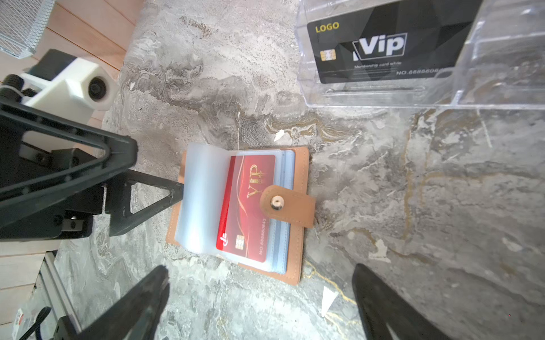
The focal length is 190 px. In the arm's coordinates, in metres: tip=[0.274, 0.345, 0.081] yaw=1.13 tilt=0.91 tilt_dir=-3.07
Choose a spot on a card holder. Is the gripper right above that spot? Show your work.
Card holder: pixel (296, 213)
Where the gripper would land: (307, 259)
Error right in the picture ~ 0.003 m
Error up in the picture ~ 0.031 m
Picture right, in the arm's axes = (cos(yaw), sin(yaw)) = (cos(1.13), sin(1.13)) = (0.427, 0.904)
Picture up, in the arm's axes = (-sin(yaw), cos(yaw)) = (-0.904, 0.427)
Move = error right * picture right + error up * picture up = 0.003 * (0.427, 0.904) + 0.031 * (-0.904, 0.427) = (-0.027, 0.016) m
Goal = tip + move = (0.274, 0.345) + (-0.027, 0.016) = (0.247, 0.361) m
Distance to move = sqrt((-0.027)**2 + 0.016**2) = 0.031 m
Lined up (within 0.02 m)? 0.031 >= 0.02, so no
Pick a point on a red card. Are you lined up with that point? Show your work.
Red card: pixel (243, 231)
Where the gripper would land: (307, 259)
Error right in the picture ~ -0.054 m
Error up in the picture ~ 0.018 m
Picture right, in the arm's axes = (cos(yaw), sin(yaw)) = (cos(1.13), sin(1.13)) = (0.427, 0.904)
Picture up, in the arm's axes = (-sin(yaw), cos(yaw)) = (-0.904, 0.427)
Move = error right * picture right + error up * picture up = -0.054 * (0.427, 0.904) + 0.018 * (-0.904, 0.427) = (-0.039, -0.041) m
Goal = tip + move = (0.274, 0.345) + (-0.039, -0.041) = (0.235, 0.304) m
Distance to move = sqrt((-0.039)**2 + (-0.041)**2) = 0.057 m
Lined up (within 0.02 m)? 0.057 >= 0.02, so no
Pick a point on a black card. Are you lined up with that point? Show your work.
Black card: pixel (402, 39)
Where the gripper would land: (307, 259)
Error right in the picture ~ 0.080 m
Error up in the picture ~ 0.127 m
Picture right, in the arm's axes = (cos(yaw), sin(yaw)) = (cos(1.13), sin(1.13)) = (0.427, 0.904)
Picture up, in the arm's axes = (-sin(yaw), cos(yaw)) = (-0.904, 0.427)
Move = error right * picture right + error up * picture up = 0.080 * (0.427, 0.904) + 0.127 * (-0.904, 0.427) = (-0.081, 0.127) m
Goal = tip + move = (0.274, 0.345) + (-0.081, 0.127) = (0.193, 0.472) m
Distance to move = sqrt((-0.081)**2 + 0.127**2) = 0.151 m
Lined up (within 0.02 m)? 0.151 >= 0.02, so no
